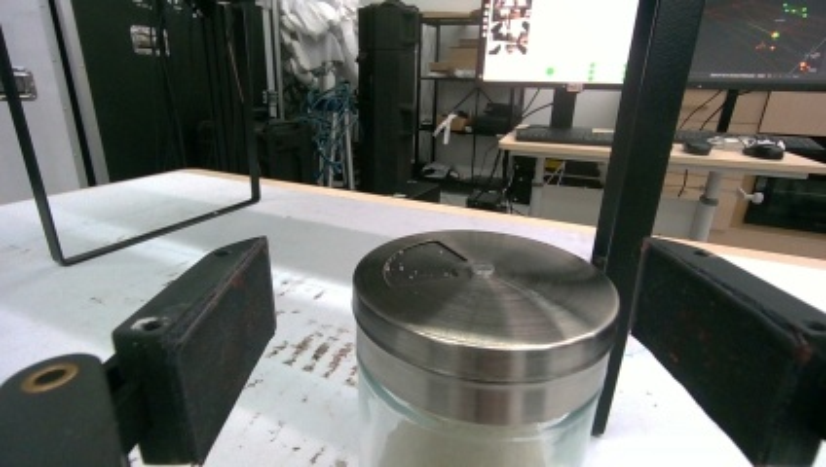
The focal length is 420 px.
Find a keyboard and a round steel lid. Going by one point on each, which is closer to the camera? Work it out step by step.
Keyboard: pixel (583, 137), depth ≈ 127.4 cm
Round steel lid: pixel (484, 306), depth ≈ 6.9 cm
Depths: 6.9 < 127.4
Closer: round steel lid
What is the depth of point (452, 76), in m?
2.919
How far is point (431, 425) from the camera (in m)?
0.067
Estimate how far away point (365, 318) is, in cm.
7.1
